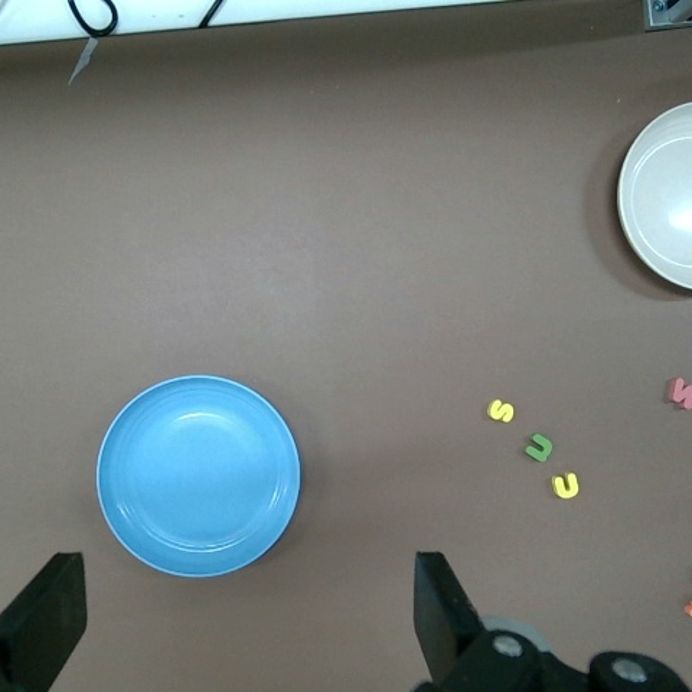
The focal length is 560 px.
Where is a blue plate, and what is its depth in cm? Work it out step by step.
Position in the image: (198, 467)
Opposite edges: (98, 476), (299, 476)
Apparent span = 299 − 98 = 201 px
Actual span ≈ 19.7 cm
Depth = focal length × actual span / apparent span = 560 × 19.7 / 201 = 54.9 cm
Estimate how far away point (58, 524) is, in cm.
56.5
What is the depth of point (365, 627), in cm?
57.5
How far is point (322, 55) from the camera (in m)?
0.582
